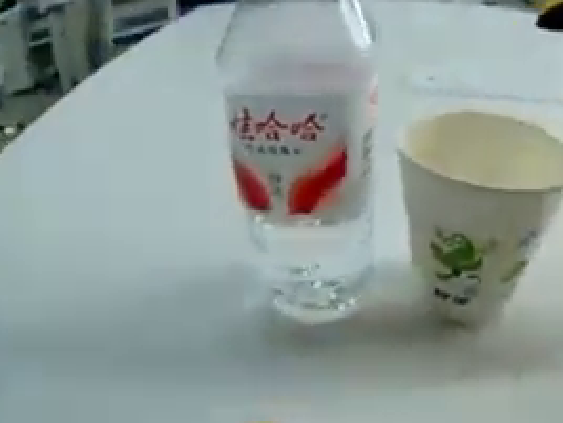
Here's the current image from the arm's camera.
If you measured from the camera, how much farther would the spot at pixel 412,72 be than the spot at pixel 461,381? 12.3 in
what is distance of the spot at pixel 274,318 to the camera 8.4 in
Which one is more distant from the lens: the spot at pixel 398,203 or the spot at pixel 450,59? the spot at pixel 450,59
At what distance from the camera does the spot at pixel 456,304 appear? 7.2 in
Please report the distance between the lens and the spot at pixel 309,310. 7.9 in
